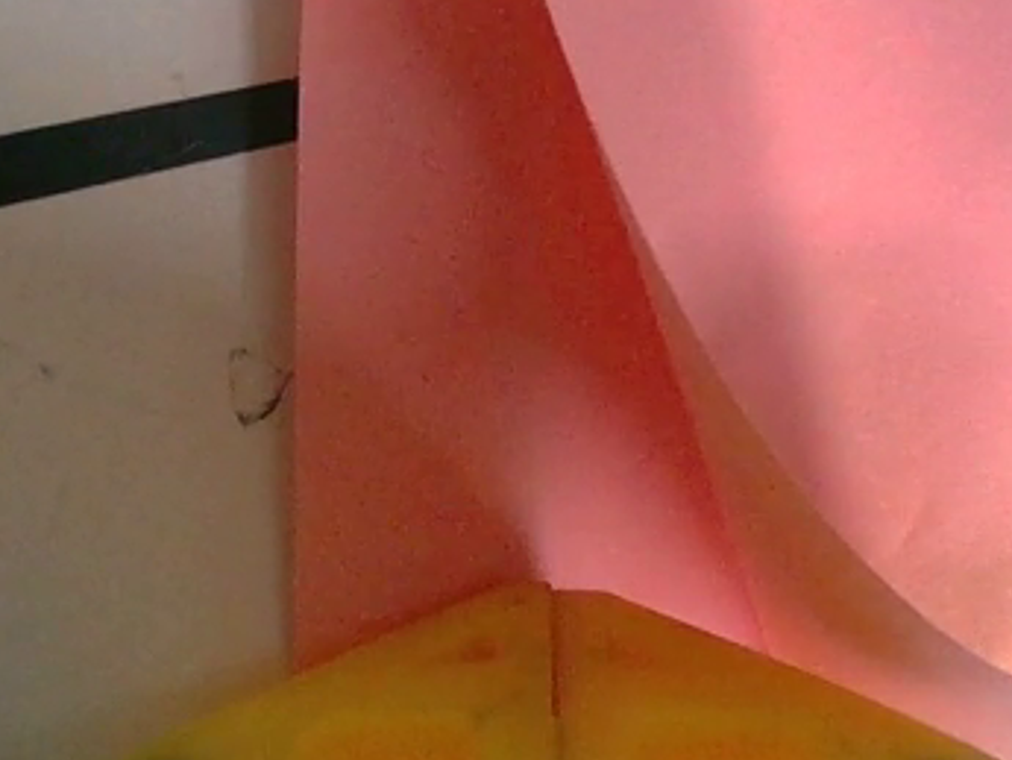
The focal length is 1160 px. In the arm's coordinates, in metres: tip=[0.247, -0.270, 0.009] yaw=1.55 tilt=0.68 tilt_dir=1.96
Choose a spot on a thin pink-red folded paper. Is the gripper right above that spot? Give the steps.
Thin pink-red folded paper: pixel (822, 162)
Where the gripper would land: (532, 643)
Offset right in the image ≈ 0.030 m
Offset up in the image ≈ 0.038 m
Image right, in the arm's axes = (cos(yaw), sin(yaw)) = (cos(1.55), sin(1.55)) = (0.021, 1.000)
Image up, in the arm's axes = (-sin(yaw), cos(yaw)) = (-1.000, 0.021)
Move = offset right * image right + offset up * image up = 0.030 * (0.021, 1.000) + 0.038 * (-1.000, 0.021) = (-0.037, 0.031) m
New position = tip + move = (0.247, -0.270) + (-0.037, 0.031) = (0.210, -0.239) m
Distance to move = sqrt((-0.037)^2 + 0.031^2) = 0.048 m
Lined up (within 0.02 m)? 0.048 >= 0.02, so no
